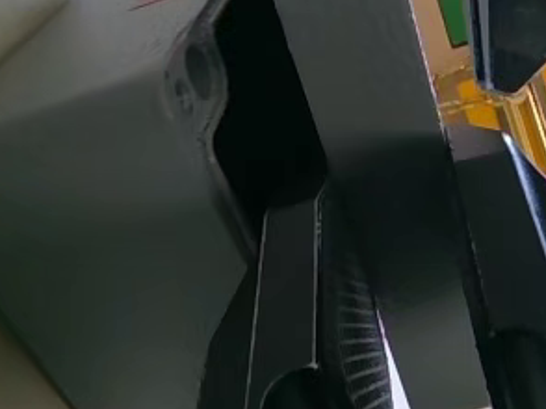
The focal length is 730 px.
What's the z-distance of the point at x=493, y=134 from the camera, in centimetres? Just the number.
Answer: 8.6
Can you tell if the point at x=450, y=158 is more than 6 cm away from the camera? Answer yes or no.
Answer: yes
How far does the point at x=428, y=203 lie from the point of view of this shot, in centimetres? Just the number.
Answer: 8.9
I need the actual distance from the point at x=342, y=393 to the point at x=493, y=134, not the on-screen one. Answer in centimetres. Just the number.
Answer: 3.7
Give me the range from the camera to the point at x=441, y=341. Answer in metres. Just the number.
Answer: 0.100
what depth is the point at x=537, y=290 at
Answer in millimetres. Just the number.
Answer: 63
